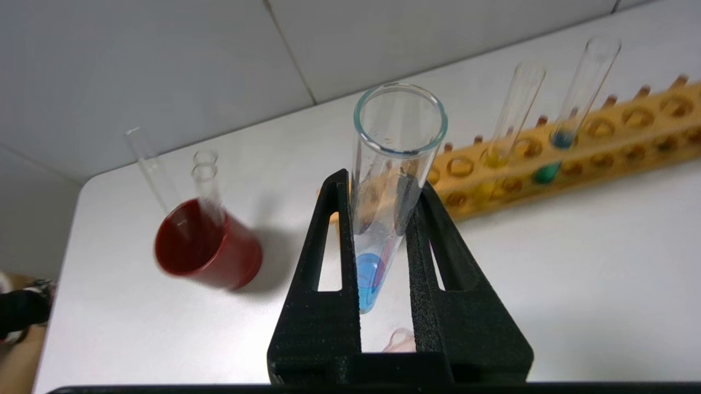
Q1. What's the depth of the dark red cup in this frame? Round it. If something is missing from the image, reply 'unknown'.
A1. Looks like 40 cm.

